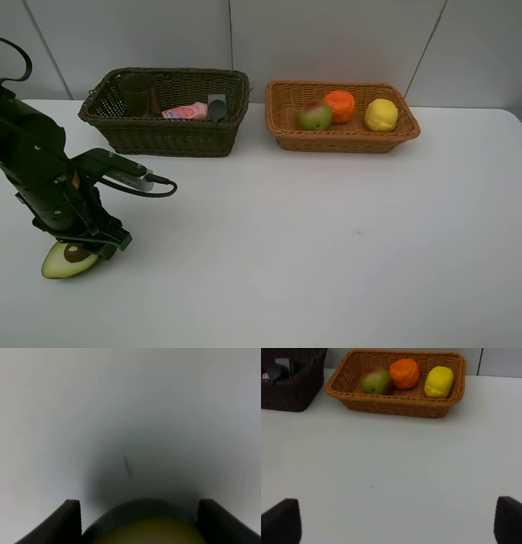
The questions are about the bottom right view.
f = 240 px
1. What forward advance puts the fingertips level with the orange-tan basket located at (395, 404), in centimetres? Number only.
41.5
